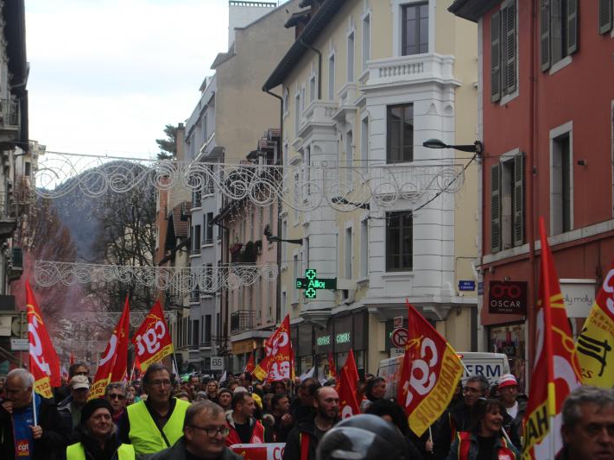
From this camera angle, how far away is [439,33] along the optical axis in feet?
119

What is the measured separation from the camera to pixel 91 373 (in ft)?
257

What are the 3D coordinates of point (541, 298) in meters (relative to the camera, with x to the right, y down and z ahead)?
(1.19, 0.35, 6.66)

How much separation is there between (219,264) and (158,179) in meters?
45.1

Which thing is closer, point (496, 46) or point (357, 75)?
point (496, 46)

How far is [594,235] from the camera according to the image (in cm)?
2122

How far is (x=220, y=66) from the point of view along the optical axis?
69.4 metres

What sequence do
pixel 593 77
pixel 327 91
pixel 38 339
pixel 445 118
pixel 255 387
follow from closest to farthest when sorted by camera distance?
pixel 38 339 → pixel 593 77 → pixel 255 387 → pixel 445 118 → pixel 327 91

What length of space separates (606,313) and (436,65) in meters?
26.5

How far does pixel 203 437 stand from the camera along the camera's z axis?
731 centimetres

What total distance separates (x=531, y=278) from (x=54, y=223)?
2078 inches

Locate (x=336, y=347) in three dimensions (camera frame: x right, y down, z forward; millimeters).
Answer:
(950, 3798, 42476)

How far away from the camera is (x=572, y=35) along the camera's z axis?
22516mm

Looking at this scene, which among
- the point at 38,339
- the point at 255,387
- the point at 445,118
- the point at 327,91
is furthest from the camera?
the point at 327,91

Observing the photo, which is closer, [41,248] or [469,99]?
[469,99]

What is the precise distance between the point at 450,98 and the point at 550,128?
12552 millimetres

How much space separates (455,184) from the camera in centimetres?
3032

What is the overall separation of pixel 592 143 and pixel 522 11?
461cm

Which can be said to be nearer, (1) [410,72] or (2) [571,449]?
(2) [571,449]

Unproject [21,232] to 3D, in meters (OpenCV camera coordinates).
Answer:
(-14.28, 0.13, 65.53)

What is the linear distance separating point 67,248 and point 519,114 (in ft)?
170

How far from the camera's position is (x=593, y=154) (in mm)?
21549

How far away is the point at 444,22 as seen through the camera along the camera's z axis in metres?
36.3
